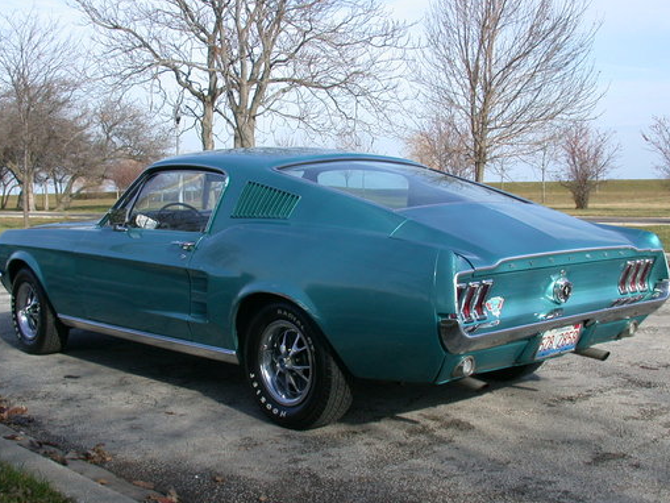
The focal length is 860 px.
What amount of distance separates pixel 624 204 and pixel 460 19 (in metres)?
42.4

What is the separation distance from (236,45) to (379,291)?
18.9 m

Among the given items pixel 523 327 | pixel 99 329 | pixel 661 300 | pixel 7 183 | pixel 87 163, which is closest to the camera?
pixel 523 327

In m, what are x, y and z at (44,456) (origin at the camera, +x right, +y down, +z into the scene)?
(-1.42, 1.00, 4.16)

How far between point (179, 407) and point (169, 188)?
1.51m

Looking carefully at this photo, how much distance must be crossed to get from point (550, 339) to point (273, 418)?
5.16ft

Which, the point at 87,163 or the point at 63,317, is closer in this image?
the point at 63,317

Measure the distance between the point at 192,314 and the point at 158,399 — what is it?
2.36 feet

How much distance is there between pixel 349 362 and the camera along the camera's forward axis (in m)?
4.36

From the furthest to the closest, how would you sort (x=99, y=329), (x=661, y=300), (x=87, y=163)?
(x=87, y=163) > (x=99, y=329) > (x=661, y=300)

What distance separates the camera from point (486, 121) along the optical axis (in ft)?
70.5

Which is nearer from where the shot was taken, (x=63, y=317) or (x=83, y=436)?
(x=83, y=436)

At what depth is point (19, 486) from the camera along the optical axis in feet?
11.7

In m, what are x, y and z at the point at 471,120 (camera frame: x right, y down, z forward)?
(3.42, -3.27, 21.63)

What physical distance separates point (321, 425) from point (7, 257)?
3645 millimetres

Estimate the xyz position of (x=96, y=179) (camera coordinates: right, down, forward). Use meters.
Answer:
(-17.72, -5.33, 63.78)

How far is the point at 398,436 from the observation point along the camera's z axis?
4.62 meters

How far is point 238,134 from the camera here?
2229 centimetres

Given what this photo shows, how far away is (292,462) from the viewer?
4215mm

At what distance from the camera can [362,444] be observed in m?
4.49

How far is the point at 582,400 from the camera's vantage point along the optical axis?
17.4ft

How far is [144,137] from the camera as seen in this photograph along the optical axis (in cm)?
6037

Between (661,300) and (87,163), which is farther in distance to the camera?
(87,163)
